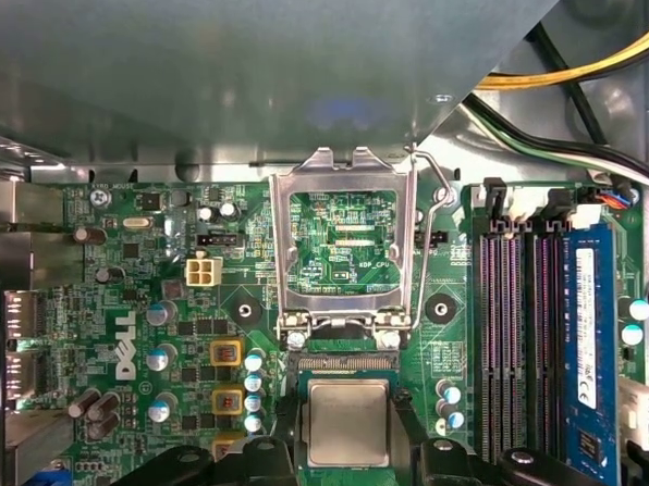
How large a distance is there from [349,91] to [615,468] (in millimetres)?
140

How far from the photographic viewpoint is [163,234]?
0.165 m

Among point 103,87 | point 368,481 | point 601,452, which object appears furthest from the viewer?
point 368,481

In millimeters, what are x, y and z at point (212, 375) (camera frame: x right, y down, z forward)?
(-43, 51, 164)

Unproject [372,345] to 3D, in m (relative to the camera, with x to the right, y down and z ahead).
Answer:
(0.018, 0.039, 0.164)

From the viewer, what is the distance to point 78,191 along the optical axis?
165 millimetres

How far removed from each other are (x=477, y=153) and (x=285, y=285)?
9.4 centimetres

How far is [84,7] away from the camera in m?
0.061

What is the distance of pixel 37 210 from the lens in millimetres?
149

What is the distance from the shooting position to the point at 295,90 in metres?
0.095

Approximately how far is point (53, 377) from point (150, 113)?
0.117m

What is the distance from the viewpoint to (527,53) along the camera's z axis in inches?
7.06

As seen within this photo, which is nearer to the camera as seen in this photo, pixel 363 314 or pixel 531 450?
pixel 531 450

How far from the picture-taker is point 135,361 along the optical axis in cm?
16.4

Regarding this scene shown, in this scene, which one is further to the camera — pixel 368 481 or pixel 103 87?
pixel 368 481

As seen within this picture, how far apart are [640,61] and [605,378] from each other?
0.434 ft

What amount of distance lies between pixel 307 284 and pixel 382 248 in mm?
32

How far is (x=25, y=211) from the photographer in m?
0.143

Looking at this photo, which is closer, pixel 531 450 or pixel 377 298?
pixel 531 450

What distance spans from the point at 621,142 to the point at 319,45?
0.163m

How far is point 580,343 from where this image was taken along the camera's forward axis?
0.490 feet

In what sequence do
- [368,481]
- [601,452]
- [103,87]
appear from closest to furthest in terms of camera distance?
[103,87] < [601,452] < [368,481]

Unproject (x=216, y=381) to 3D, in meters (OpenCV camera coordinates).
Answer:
(-0.042, 0.053, 0.164)
